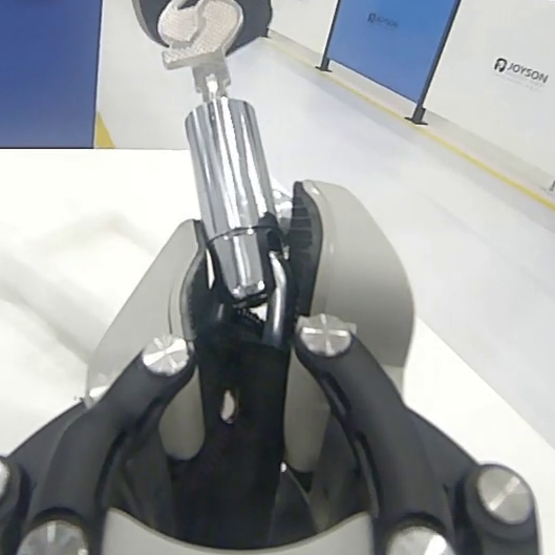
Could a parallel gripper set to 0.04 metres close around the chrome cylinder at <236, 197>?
Yep.
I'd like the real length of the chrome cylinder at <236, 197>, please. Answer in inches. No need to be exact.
2 inches.
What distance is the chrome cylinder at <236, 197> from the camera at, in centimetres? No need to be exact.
11 centimetres.
